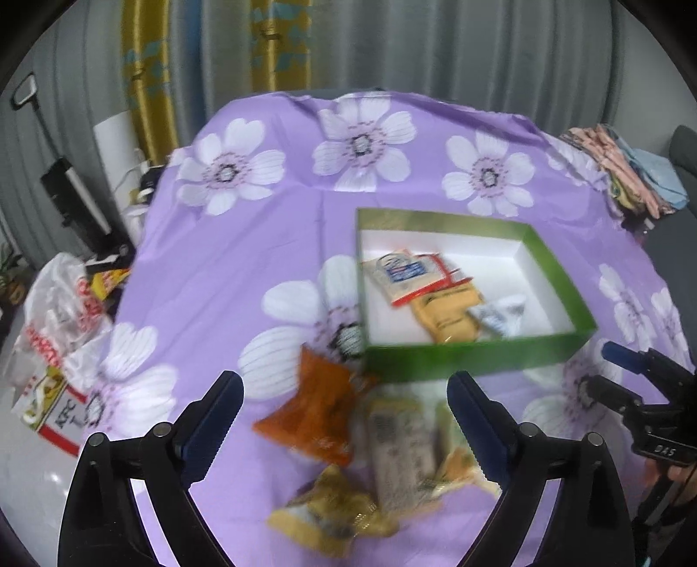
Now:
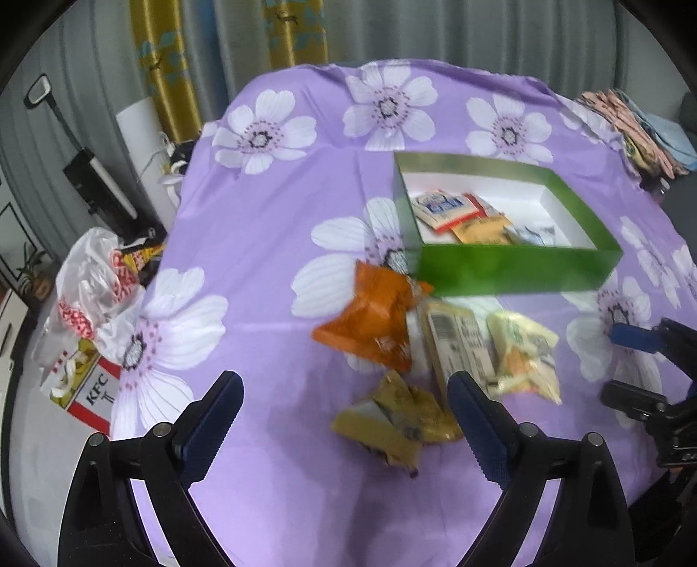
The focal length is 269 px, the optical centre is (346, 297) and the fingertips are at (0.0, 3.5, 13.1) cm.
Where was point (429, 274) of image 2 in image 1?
[378, 364]
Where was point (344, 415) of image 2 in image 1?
[278, 517]
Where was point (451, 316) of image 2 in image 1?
[394, 416]
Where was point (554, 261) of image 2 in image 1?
[518, 342]
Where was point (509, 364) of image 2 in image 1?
[449, 468]
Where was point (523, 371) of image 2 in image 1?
[462, 477]
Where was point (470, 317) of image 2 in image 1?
[417, 411]
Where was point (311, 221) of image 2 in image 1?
[265, 282]
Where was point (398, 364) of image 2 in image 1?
[337, 458]
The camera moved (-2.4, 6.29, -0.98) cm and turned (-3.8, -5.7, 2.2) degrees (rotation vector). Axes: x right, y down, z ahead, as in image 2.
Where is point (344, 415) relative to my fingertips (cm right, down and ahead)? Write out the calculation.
Match in image 1: (278, 517)
Lens distortion: too large to triangulate
Depth by eye ≈ 15.2 cm
Right of the camera ≈ -0.1 cm
Down from the camera ≈ 7.2 cm
From the fingertips = (right, down, depth) - fingertips = (-0.1, 7.2, 15.2) - (0.0, 3.5, 13.1) = (-0.1, 3.7, 2.1) cm
If I closed now, would that point be between the fingertips? no
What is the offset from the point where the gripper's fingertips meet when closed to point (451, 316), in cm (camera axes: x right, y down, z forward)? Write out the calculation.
Match in image 1: (394, 416)
Lens distortion: too large to triangulate
Depth by eye ≈ 21.0 cm
Right of the camera ≈ 8.7 cm
Down from the camera ≈ 1.6 cm
From the fingertips = (right, down, depth) - fingertips = (8.7, 1.6, 21.0) - (0.0, 3.5, 13.1) = (8.7, -1.9, 7.9) cm
If I closed now, would that point be between the fingertips? no
